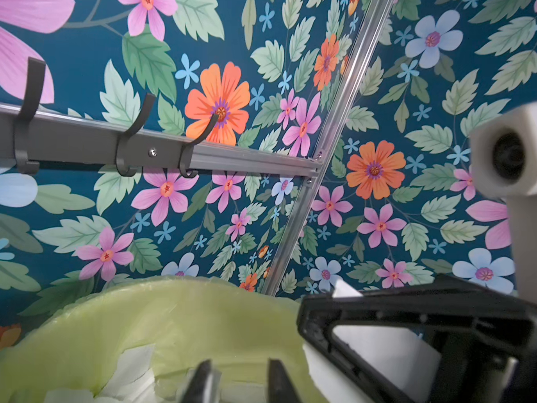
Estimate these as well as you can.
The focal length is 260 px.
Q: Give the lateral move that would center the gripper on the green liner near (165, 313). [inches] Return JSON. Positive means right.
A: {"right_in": -3.1}
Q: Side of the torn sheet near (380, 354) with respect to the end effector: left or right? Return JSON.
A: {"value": "right"}
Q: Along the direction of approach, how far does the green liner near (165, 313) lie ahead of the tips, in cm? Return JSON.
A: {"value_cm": 13.3}
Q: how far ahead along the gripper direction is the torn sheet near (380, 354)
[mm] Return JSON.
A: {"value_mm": 10}
